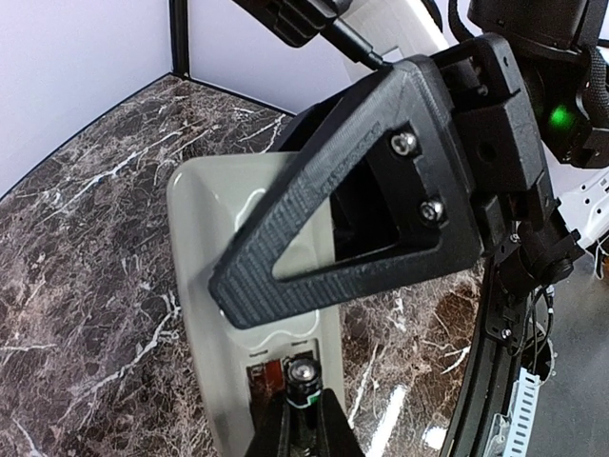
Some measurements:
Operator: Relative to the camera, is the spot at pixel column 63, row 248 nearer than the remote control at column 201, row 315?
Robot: No.
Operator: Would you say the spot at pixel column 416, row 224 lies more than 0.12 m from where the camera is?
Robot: No.
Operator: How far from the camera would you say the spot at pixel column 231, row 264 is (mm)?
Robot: About 77 mm from the camera.
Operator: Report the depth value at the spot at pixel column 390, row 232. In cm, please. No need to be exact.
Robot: Looks like 12 cm.
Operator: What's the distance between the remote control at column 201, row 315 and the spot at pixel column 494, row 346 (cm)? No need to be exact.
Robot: Roughly 41 cm in a straight line.
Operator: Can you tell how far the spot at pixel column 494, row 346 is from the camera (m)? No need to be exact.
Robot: Its depth is about 0.35 m.
